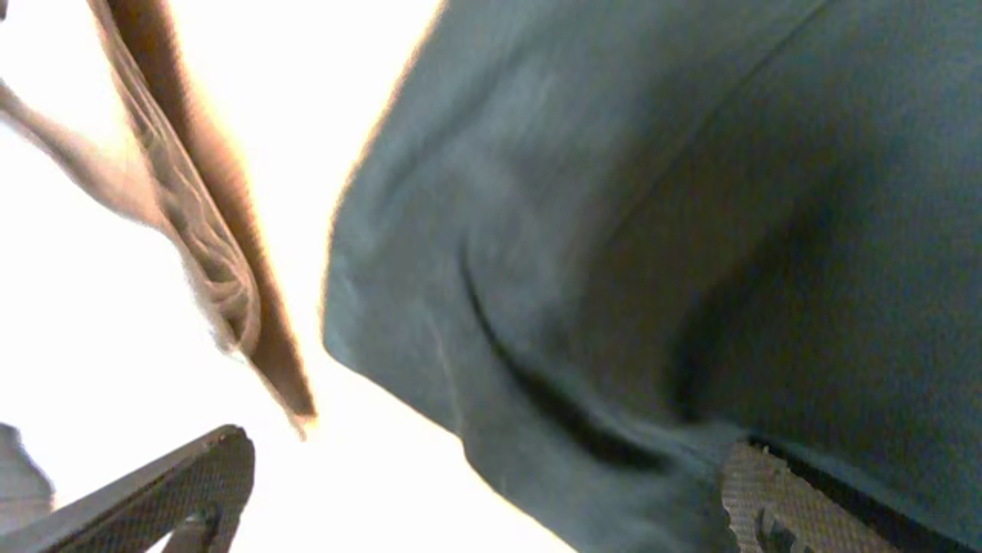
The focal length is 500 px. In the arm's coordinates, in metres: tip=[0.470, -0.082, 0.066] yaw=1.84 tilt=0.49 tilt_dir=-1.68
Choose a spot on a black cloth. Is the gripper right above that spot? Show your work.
Black cloth: pixel (655, 245)
Where the gripper would land: (581, 339)
Error right in the image: about 0.018 m
Error up in the image: about 0.030 m
Image right, in the arm's axes = (cos(yaw), sin(yaw)) = (cos(1.84), sin(1.84)) = (-0.266, 0.964)
Image up, in the arm's axes = (-sin(yaw), cos(yaw)) = (-0.964, -0.266)
Move = error right * image right + error up * image up = 0.018 * (-0.266, 0.964) + 0.030 * (-0.964, -0.266) = (-0.034, 0.009) m
Target = tip + move = (0.470, -0.082) + (-0.034, 0.009) = (0.436, -0.073) m
Distance to move = sqrt((-0.034)^2 + 0.009^2) = 0.035 m
Lined up (within 0.02 m)? 0.035 >= 0.02, so no
